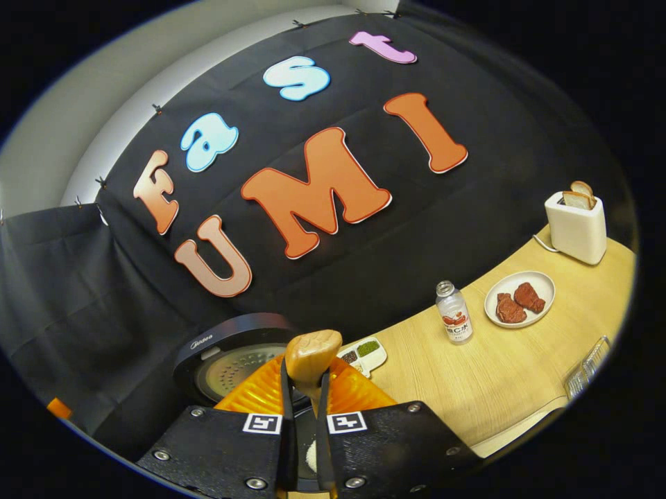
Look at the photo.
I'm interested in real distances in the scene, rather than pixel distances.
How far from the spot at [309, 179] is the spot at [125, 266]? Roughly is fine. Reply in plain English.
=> distance from the spot at [125, 266] to the spot at [309, 179] is roughly 0.93 m
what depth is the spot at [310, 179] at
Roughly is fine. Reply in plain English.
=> The z-distance from the camera to the spot at [310, 179] is 0.60 m.
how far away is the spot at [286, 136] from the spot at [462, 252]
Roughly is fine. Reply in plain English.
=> The distance separating the spot at [462, 252] and the spot at [286, 136] is roughly 0.68 m.
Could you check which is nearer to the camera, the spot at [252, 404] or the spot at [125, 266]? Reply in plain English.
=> Measured from the camera, the closer of the spot at [252, 404] and the spot at [125, 266] is the spot at [252, 404].
